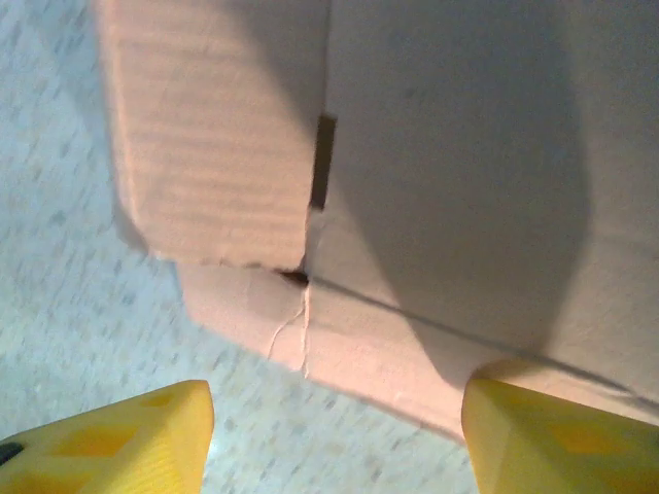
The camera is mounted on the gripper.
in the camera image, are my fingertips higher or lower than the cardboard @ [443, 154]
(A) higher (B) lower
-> B
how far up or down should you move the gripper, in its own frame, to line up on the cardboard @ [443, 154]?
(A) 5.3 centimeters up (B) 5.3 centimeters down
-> A
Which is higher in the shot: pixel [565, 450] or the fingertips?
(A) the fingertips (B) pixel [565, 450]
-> A
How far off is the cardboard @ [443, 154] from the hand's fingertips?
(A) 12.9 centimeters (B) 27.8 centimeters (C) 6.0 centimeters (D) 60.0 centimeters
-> C
